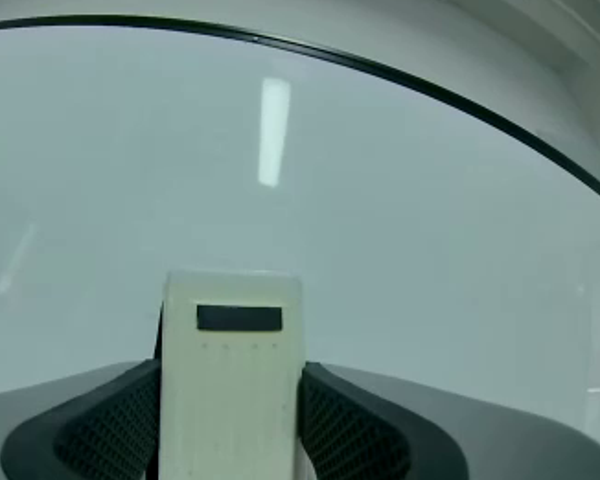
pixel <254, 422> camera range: 8.7 cm
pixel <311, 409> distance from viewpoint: 8.9 cm
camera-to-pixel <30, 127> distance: 13.7 cm
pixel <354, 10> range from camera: 98.8 cm
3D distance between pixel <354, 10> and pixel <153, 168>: 130.1 cm
